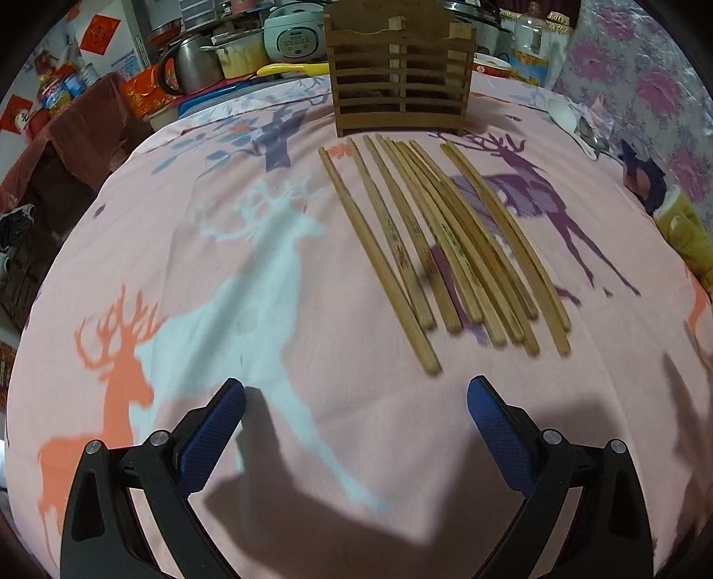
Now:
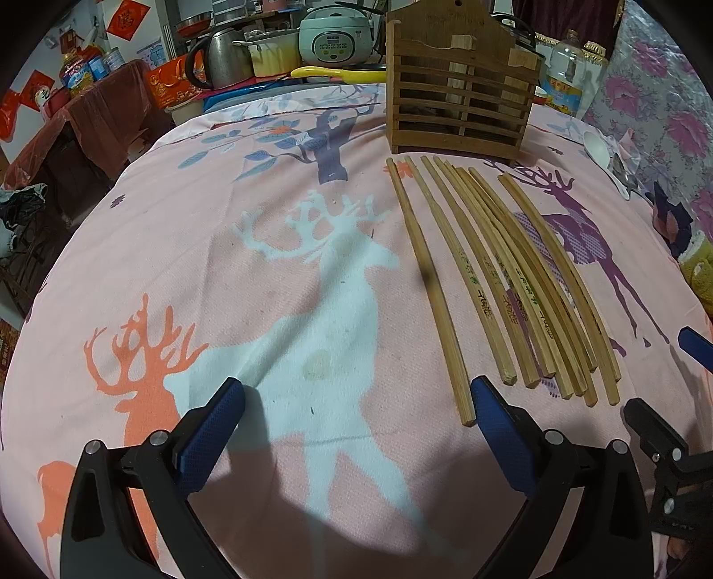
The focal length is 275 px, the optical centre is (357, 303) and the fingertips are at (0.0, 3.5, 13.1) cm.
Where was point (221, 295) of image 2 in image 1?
[179, 276]
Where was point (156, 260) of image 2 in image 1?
[131, 255]
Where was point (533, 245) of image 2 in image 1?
[466, 202]
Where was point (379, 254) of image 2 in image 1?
[307, 225]
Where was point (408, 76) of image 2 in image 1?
[346, 64]
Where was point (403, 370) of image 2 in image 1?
[322, 319]
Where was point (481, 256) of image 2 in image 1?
[406, 215]
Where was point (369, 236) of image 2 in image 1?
[300, 211]
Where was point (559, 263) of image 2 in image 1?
[497, 218]
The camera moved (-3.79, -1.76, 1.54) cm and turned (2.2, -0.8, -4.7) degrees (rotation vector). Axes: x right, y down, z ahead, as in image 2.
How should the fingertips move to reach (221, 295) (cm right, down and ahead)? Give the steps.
In image 1: (179, 276)
Lens distortion: too large to triangulate
Estimated depth ≈ 13.9 cm
Right of the camera ≈ -7.6 cm
Down from the camera ≈ -0.4 cm
Offset = (right, down, depth) - fingertips = (-7.6, -0.4, 13.9) - (0.0, 3.5, 13.1) = (-7.6, -3.9, 0.8) cm
Would closing now pinch that exact spot? no
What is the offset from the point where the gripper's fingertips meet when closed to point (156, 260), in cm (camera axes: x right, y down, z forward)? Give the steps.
In image 1: (131, 255)
Lens distortion: too large to triangulate
Estimated depth ≈ 15.7 cm
Right of the camera ≈ -14.5 cm
Down from the camera ≈ -3.1 cm
Offset = (right, down, depth) - fingertips = (-14.5, -3.1, 15.7) - (0.0, 3.5, 13.1) = (-14.5, -6.6, 2.6) cm
Would closing now pinch that exact spot? no
